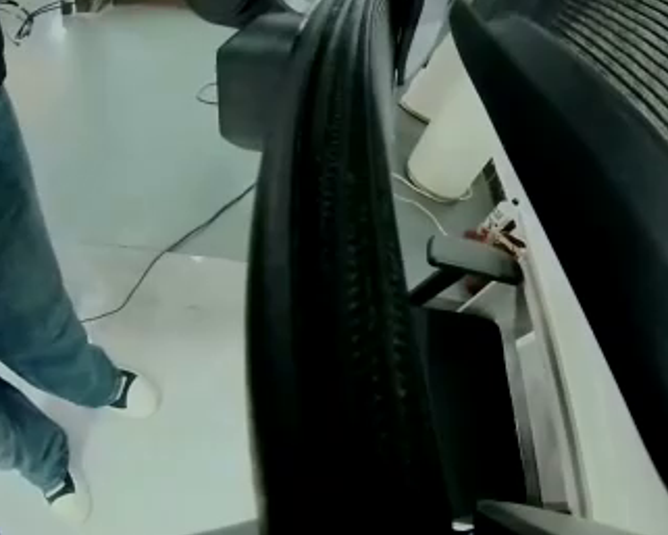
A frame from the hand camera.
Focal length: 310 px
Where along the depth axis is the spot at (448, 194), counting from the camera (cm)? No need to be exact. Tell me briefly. Relative to the camera, the spot at (448, 194) sits at a depth of 133 centimetres.
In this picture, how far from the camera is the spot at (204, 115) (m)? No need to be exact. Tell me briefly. The depth of the spot at (204, 115) is 1.28 metres.
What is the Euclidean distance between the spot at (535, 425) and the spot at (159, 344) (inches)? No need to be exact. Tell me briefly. The distance of the spot at (535, 425) from the spot at (159, 344) is about 51 inches.
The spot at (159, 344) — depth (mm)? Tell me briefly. From where the picture was taken, the spot at (159, 344) is about 1017 millimetres away.
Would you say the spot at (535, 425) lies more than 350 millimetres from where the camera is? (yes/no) Yes.
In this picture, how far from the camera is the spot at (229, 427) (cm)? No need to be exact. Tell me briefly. The spot at (229, 427) appears at a camera distance of 91 centimetres.
